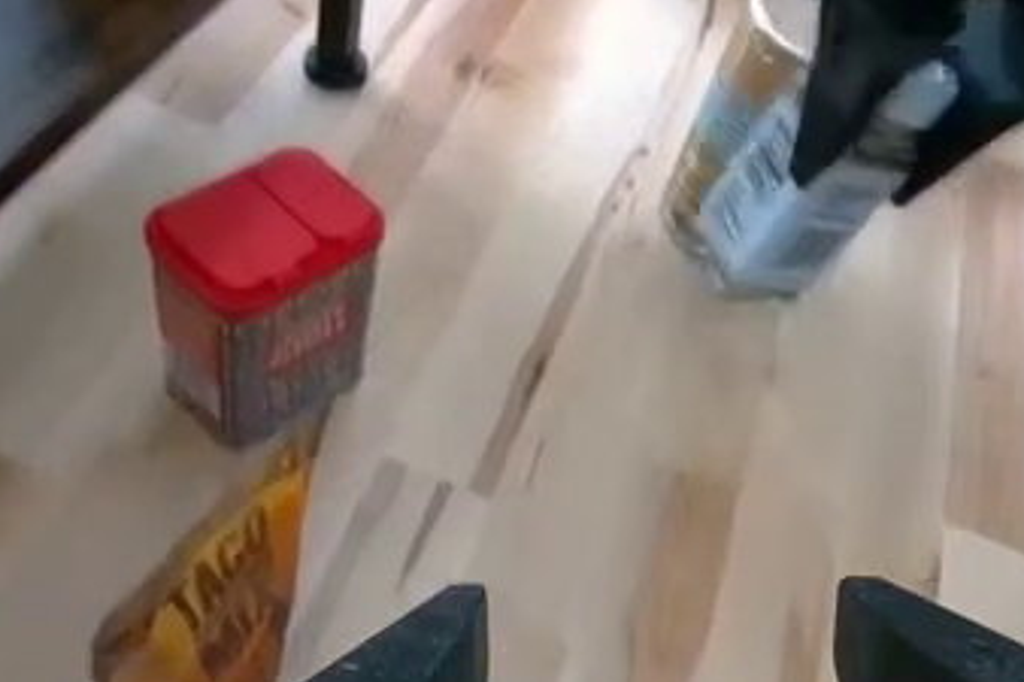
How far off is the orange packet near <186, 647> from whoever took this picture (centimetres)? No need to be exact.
24 centimetres.
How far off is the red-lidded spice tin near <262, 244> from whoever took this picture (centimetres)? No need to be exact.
29 centimetres.
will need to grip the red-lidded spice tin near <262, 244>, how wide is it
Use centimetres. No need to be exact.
8 centimetres.
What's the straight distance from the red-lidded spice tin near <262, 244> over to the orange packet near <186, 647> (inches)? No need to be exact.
5 inches.
